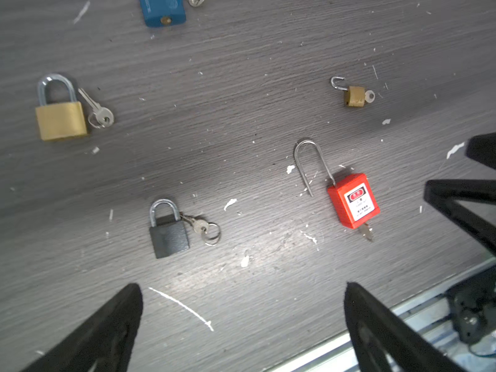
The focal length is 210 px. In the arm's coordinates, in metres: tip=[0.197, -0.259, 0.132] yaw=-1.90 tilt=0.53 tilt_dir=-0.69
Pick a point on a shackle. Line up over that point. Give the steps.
Shackle: pixel (50, 78)
Going straight down, the gripper lands at: (214, 233)
Offset right in the picture ~ -0.144 m
Offset up in the picture ~ 0.135 m
Picture right, in the arm's axes = (cos(yaw), sin(yaw)) = (cos(-1.90), sin(-1.90)) = (-0.323, -0.946)
Picture up, in the arm's axes = (-sin(yaw), cos(yaw)) = (0.946, -0.323)
Move = offset right * picture right + offset up * picture up = -0.144 * (-0.323, -0.946) + 0.135 * (0.946, -0.323) = (0.174, 0.093) m
Goal = tip + move = (0.197, -0.259) + (0.174, 0.093) = (0.371, -0.166) m
Length of the move = sqrt(0.174**2 + 0.093**2) = 0.197 m
Lined up already (within 0.02 m)? 0.197 >= 0.02, so no
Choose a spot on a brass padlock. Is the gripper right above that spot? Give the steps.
Brass padlock: pixel (60, 118)
Going straight down, the gripper lands at: (214, 233)
Offset right in the picture ~ -0.134 m
Offset up in the picture ~ 0.101 m
Picture right, in the arm's axes = (cos(yaw), sin(yaw)) = (cos(-1.90), sin(-1.90)) = (-0.323, -0.946)
Picture up, in the arm's axes = (-sin(yaw), cos(yaw)) = (0.946, -0.323)
Move = offset right * picture right + offset up * picture up = -0.134 * (-0.323, -0.946) + 0.101 * (0.946, -0.323) = (0.139, 0.094) m
Goal = tip + move = (0.197, -0.259) + (0.139, 0.094) = (0.336, -0.165) m
Length of the move = sqrt(0.139**2 + 0.094**2) = 0.168 m
Lined up (within 0.02 m)? 0.168 >= 0.02, so no
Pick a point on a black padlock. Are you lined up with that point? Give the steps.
Black padlock: pixel (167, 234)
Going straight down, the gripper lands at: (214, 233)
Offset right in the picture ~ -0.045 m
Offset up in the picture ~ 0.004 m
Picture right, in the arm's axes = (cos(yaw), sin(yaw)) = (cos(-1.90), sin(-1.90)) = (-0.323, -0.946)
Picture up, in the arm's axes = (-sin(yaw), cos(yaw)) = (0.946, -0.323)
Move = offset right * picture right + offset up * picture up = -0.045 * (-0.323, -0.946) + 0.004 * (0.946, -0.323) = (0.018, 0.041) m
Goal = tip + move = (0.197, -0.259) + (0.018, 0.041) = (0.215, -0.218) m
Length of the move = sqrt(0.018**2 + 0.041**2) = 0.045 m
Lined up (within 0.02 m)? 0.045 >= 0.02, so no
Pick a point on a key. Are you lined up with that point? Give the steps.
Key: pixel (101, 112)
Going straight down, the gripper lands at: (214, 233)
Offset right in the picture ~ -0.104 m
Offset up in the picture ~ 0.109 m
Picture right, in the arm's axes = (cos(yaw), sin(yaw)) = (cos(-1.90), sin(-1.90)) = (-0.323, -0.946)
Picture up, in the arm's axes = (-sin(yaw), cos(yaw)) = (0.946, -0.323)
Move = offset right * picture right + offset up * picture up = -0.104 * (-0.323, -0.946) + 0.109 * (0.946, -0.323) = (0.137, 0.063) m
Goal = tip + move = (0.197, -0.259) + (0.137, 0.063) = (0.334, -0.196) m
Length of the move = sqrt(0.137**2 + 0.063**2) = 0.151 m
Lined up (within 0.02 m)? 0.151 >= 0.02, so no
